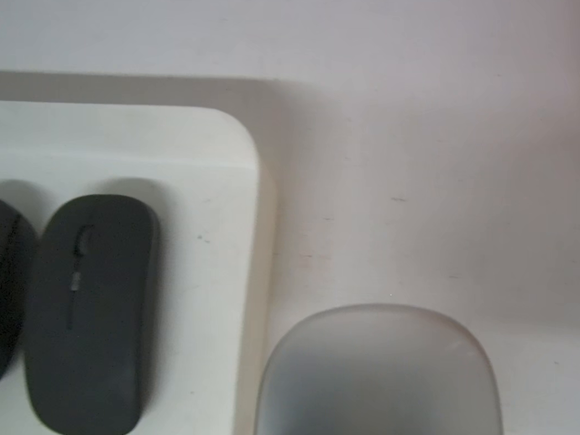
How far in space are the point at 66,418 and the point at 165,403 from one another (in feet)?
0.134

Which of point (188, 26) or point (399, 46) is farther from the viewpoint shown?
point (188, 26)

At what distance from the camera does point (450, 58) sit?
191 millimetres

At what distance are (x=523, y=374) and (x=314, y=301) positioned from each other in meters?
0.107

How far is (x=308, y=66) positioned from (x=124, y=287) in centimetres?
14.1

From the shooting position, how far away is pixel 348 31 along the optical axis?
21.1 cm

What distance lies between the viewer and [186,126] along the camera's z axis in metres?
0.198

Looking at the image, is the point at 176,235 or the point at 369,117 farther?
the point at 176,235

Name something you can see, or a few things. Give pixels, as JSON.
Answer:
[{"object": "silver mouse", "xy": [379, 390]}]

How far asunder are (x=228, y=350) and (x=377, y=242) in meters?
0.093

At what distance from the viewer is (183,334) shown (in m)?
0.208

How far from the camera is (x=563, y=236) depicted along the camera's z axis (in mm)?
157

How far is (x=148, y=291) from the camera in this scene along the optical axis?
0.201m

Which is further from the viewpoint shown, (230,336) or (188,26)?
(188,26)

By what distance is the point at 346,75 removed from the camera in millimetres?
207

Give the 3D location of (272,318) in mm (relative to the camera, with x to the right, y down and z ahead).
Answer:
(-7, 49, 194)

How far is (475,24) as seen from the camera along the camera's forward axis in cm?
19.1

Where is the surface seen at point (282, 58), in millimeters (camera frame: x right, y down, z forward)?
(-1, -80, 220)
